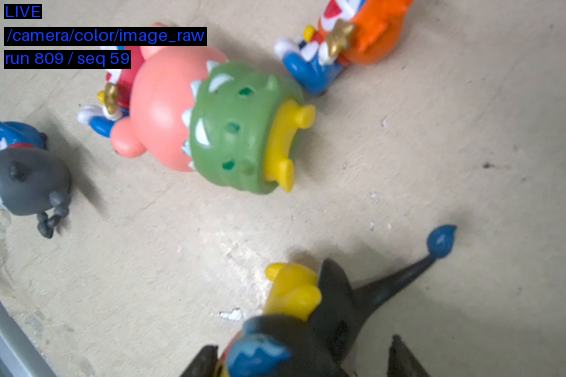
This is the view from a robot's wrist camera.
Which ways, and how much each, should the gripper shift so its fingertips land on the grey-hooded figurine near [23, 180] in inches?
4.5 left / 1.2 up / 2.2 forward
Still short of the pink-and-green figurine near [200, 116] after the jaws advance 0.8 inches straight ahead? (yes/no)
Yes
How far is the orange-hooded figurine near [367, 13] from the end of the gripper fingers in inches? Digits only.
4.0
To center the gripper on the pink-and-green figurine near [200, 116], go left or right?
left
